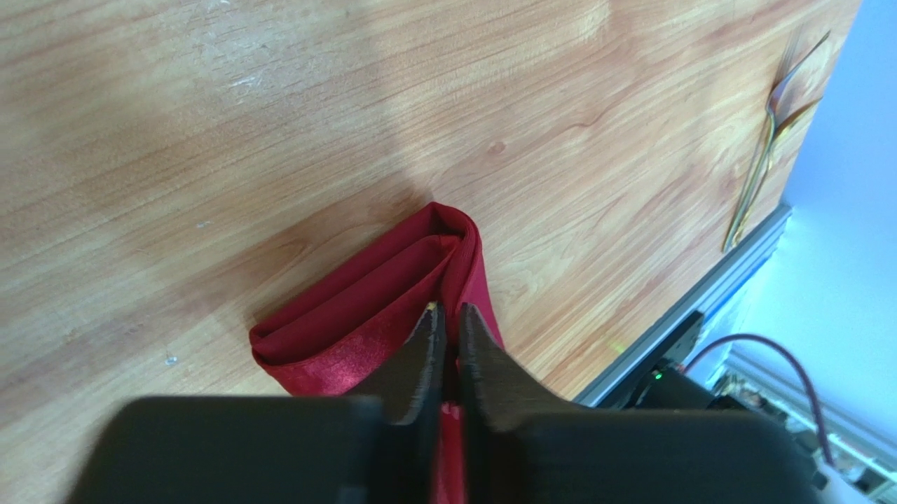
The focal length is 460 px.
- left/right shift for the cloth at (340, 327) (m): left: 0.04
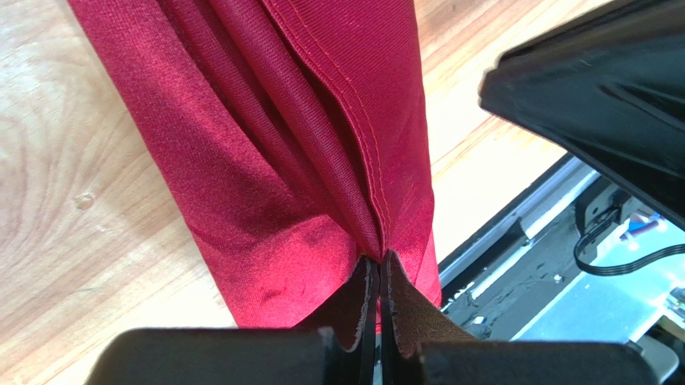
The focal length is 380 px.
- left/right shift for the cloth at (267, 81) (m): left: 0.03
